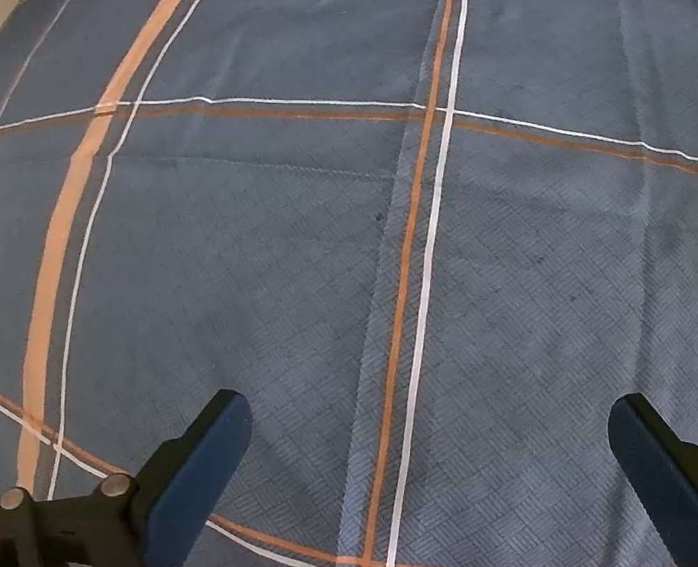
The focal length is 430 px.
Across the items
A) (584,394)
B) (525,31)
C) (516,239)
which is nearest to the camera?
(584,394)

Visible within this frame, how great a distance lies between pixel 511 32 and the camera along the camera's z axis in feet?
0.656

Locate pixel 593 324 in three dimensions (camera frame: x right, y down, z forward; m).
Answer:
(0.101, 0.018, 0.159)

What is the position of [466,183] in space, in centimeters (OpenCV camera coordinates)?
(5.2, -4.5, 18.4)

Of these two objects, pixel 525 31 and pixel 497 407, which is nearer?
pixel 497 407

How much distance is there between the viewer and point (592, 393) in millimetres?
152

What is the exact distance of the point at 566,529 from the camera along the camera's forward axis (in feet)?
0.461

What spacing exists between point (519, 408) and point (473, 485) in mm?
37

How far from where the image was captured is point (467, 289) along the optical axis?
0.174m

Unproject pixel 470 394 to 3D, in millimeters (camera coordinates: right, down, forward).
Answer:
(47, 45, 163)

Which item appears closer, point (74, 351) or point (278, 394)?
point (278, 394)

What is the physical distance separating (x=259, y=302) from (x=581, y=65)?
206 mm

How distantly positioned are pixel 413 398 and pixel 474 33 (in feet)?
0.635

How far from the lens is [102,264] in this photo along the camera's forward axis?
21.8 cm

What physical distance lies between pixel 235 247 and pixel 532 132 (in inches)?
5.98

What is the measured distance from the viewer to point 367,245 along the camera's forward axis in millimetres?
187

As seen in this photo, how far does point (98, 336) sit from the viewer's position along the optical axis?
0.208 metres

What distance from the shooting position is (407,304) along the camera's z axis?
6.99 inches

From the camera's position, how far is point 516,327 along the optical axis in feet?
0.543

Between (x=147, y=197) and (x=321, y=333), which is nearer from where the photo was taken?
(x=321, y=333)

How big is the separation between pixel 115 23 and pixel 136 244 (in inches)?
8.94

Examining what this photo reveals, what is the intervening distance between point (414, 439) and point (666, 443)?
107 mm

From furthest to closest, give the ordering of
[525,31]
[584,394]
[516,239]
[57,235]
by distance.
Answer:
[57,235] → [525,31] → [516,239] → [584,394]
